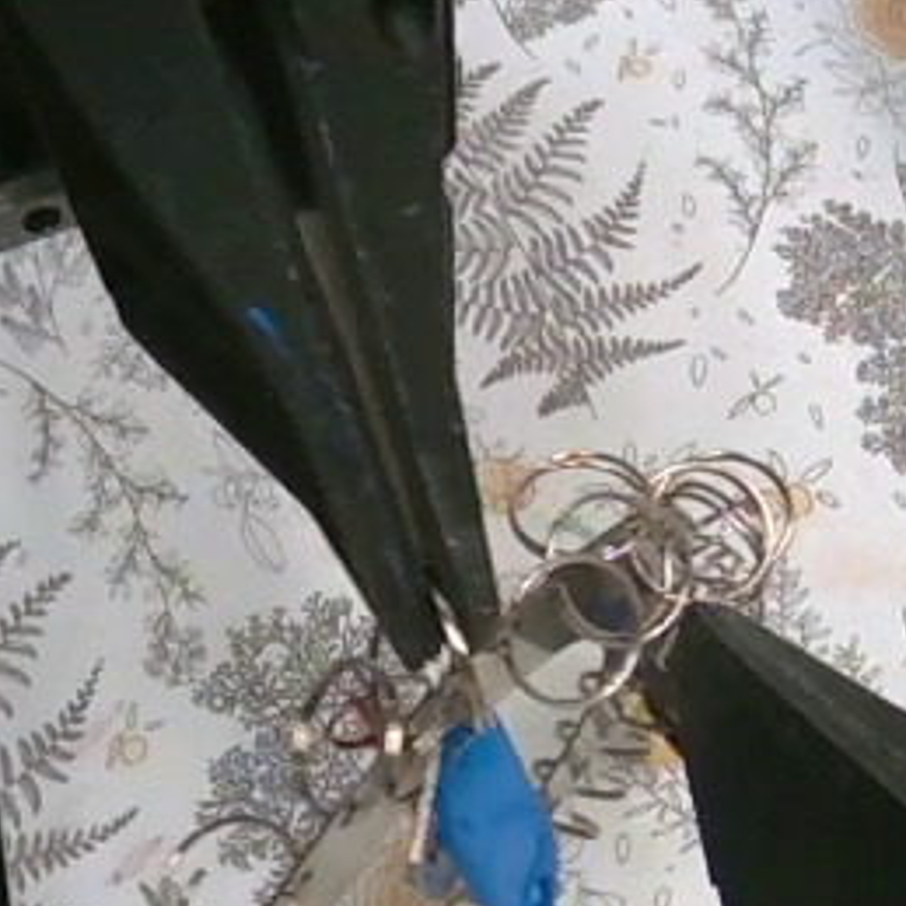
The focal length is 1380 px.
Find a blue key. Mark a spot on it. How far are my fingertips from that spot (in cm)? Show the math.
Where the fingertips would meet: pixel (317, 640), depth ≈ 14.9 cm
Blue key: pixel (494, 830), depth ≈ 17.9 cm
Ahead = object depth - fingertip depth = 17.9 - 14.9 = 3.0 cm
Right of the fingertips ≈ 2.3 cm
Down from the fingertips ≈ 2.9 cm
Total distance = √(ahead² + right² + down²) = √(3.0² + 2.3² + 2.9²) = 4.8 cm
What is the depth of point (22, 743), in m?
0.372
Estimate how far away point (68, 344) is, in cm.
43.0
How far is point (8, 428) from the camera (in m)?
0.418
